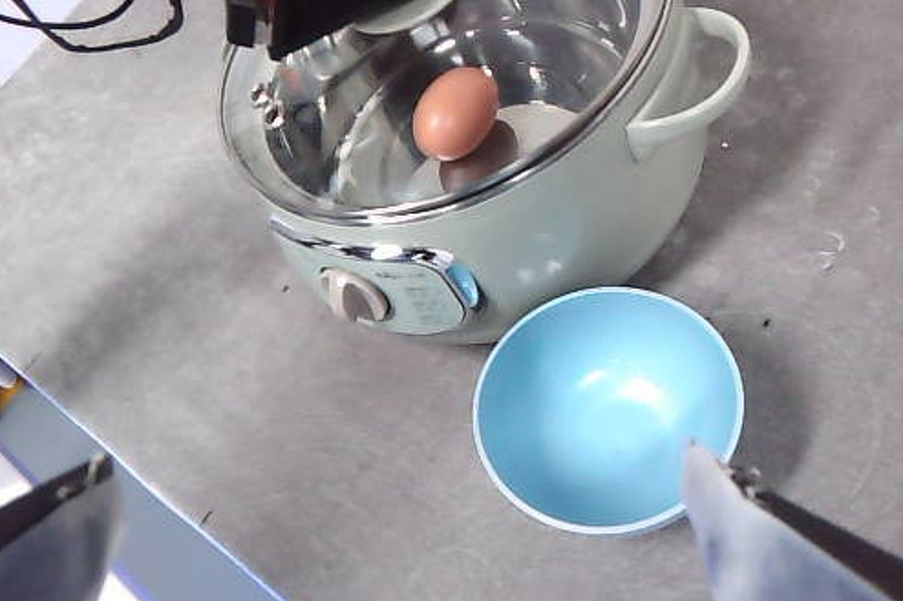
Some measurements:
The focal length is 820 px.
Relative to the gripper's current aim, how far over and up or down is the brown egg at pixel (456, 114)? A rough figure will do. Don't use digits. Answer: twenty-five millimetres to the right; fourteen millimetres up
quick check: the plate at pixel (611, 411) left or right of the tool tip Answer: right
Left or right: where is the steamer at pixel (543, 194) relative to the jaws? Answer: right
Quick one: gripper-relative move to the lid at pixel (543, 10), all three components? A rough figure will do. Don't use digits. Answer: seventy-six millimetres to the right; sixty-six millimetres up; three hundred eighty-three millimetres forward
How far ahead along the tool axis is the steamer at pixel (543, 194) from the TCP? A rough figure will do. Don't use digits. Answer: two hundred thirty-eight millimetres
How far forward is the brown egg at pixel (456, 114), measured from the fingertips along where the gripper points? A rough figure will do. Don't use digits. Answer: three hundred forty-nine millimetres
